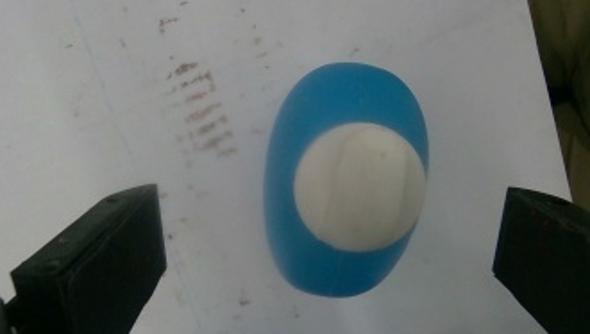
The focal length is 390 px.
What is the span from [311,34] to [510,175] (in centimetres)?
18.1

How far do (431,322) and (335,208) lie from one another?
258mm

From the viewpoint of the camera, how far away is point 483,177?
29.1 centimetres

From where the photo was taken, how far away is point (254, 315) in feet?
0.995

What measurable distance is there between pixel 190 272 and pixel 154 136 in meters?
0.108

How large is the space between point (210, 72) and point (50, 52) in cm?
11.8

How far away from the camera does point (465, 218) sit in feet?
0.968

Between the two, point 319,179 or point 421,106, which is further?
point 421,106

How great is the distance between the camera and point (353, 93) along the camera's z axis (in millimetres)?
117

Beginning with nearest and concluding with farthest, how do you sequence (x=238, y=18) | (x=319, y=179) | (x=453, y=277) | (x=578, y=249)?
(x=578, y=249)
(x=319, y=179)
(x=238, y=18)
(x=453, y=277)

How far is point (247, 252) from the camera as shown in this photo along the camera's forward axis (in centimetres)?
29.8

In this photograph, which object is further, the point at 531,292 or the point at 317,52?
the point at 317,52

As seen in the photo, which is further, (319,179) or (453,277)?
(453,277)

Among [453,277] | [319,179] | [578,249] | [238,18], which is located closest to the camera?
[578,249]

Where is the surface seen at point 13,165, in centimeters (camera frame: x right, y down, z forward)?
(-21.5, -0.1, 29.0)

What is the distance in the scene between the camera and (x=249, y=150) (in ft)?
0.946

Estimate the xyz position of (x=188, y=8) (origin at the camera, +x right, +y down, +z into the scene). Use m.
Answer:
(-0.076, -0.114, 0.278)

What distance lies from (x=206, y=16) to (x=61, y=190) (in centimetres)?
17.1

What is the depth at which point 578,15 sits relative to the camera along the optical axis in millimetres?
396

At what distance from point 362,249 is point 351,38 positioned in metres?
0.214

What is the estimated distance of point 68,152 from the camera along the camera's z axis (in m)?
0.289

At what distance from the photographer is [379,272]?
130 mm

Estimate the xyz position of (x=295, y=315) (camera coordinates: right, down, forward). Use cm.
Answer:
(0.1, 11.8, 30.3)
